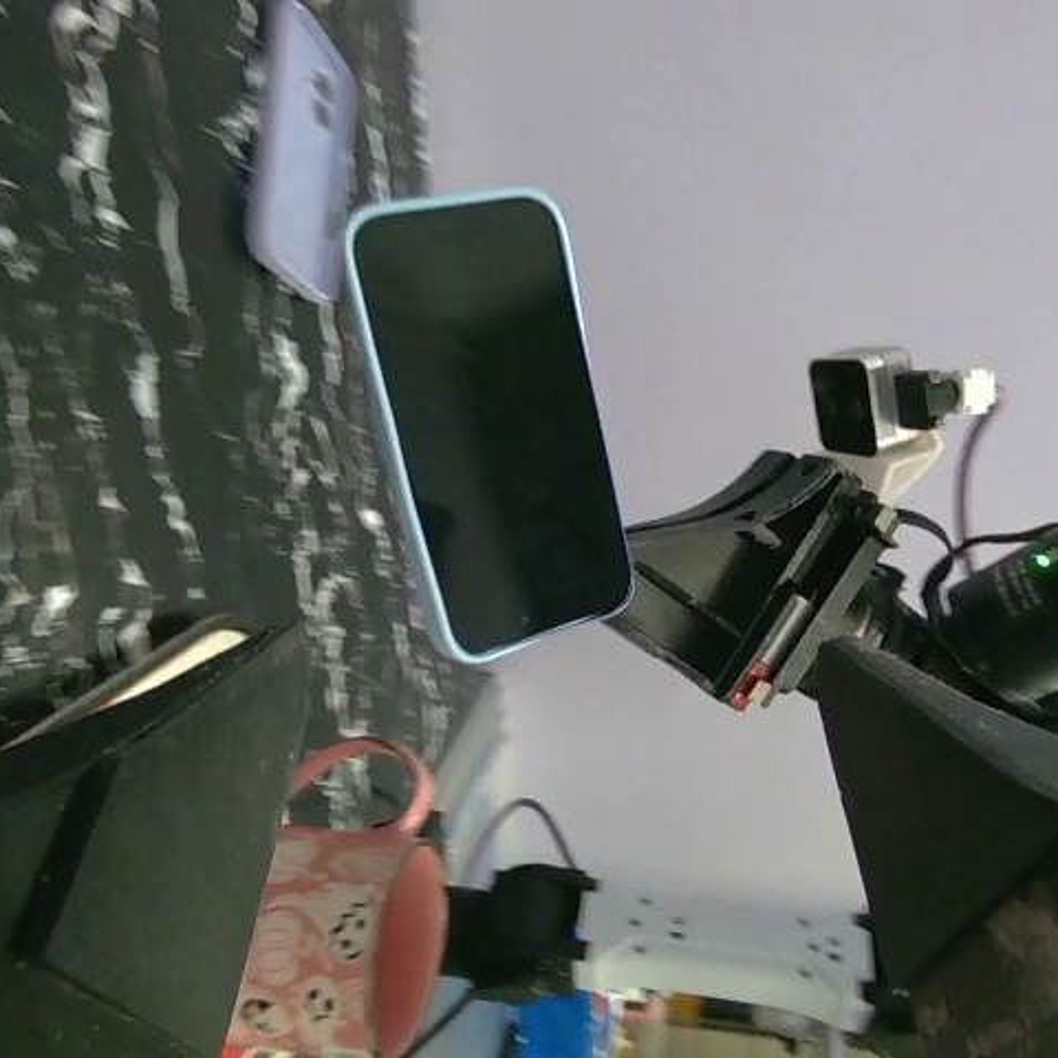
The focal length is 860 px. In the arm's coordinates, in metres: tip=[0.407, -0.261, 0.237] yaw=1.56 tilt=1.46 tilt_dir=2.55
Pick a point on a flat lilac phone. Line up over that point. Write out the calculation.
Flat lilac phone: pixel (300, 144)
Spot straight below the gripper: left of the picture
Gap right in the picture: about 0.266 m
Gap up in the picture: about 0.278 m
Picture right, in the arm's axes = (cos(yaw), sin(yaw)) = (cos(1.56), sin(1.56)) = (0.011, 1.000)
Picture up, in the arm's axes = (-sin(yaw), cos(yaw)) = (-1.000, 0.011)
Move = gap right * picture right + gap up * picture up = 0.266 * (0.011, 1.000) + 0.278 * (-1.000, 0.011) = (-0.275, 0.269) m
Target = tip + move = (0.407, -0.261) + (-0.275, 0.269) = (0.132, 0.008) m
Distance to move = sqrt((-0.275)^2 + 0.269^2) = 0.385 m
Already lined up (within 0.02 m)? 0.385 >= 0.02, so no
